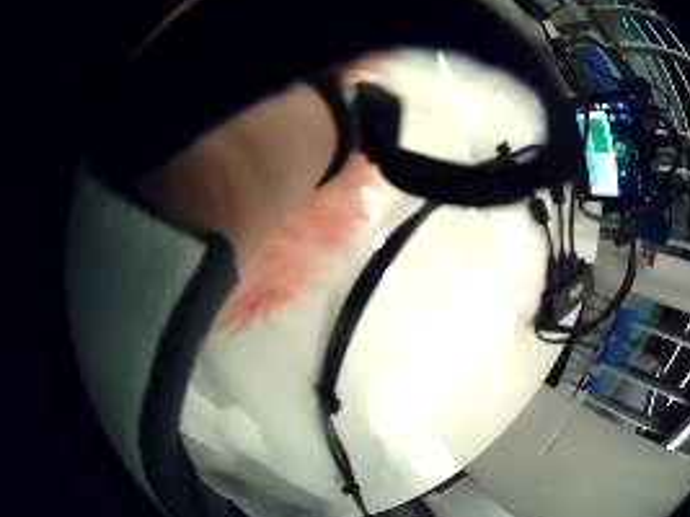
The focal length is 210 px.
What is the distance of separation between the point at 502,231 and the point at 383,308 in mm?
108

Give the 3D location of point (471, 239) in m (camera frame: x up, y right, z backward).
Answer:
(0.013, 0.083, -0.122)

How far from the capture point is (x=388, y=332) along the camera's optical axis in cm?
12.0

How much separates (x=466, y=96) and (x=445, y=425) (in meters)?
0.289

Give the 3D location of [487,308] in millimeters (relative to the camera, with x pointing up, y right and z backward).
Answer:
(-41, 108, -136)

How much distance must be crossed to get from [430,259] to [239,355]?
12.3 cm

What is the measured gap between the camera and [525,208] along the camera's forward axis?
0.130 meters

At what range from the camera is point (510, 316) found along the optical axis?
5.71 inches

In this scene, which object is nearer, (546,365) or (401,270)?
(401,270)

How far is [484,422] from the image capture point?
16.8cm

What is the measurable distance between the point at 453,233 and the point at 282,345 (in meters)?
0.118

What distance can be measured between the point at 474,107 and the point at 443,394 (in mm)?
229

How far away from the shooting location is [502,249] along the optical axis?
0.428 ft

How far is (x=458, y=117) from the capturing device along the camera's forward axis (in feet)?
0.341

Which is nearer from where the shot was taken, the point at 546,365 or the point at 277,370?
the point at 277,370

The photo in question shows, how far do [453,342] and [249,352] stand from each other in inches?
5.28

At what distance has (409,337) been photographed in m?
0.123

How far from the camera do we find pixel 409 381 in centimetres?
13.0

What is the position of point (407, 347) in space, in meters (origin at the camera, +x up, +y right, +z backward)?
(-0.058, 0.037, -0.124)

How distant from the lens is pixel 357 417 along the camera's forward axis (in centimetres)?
12.7
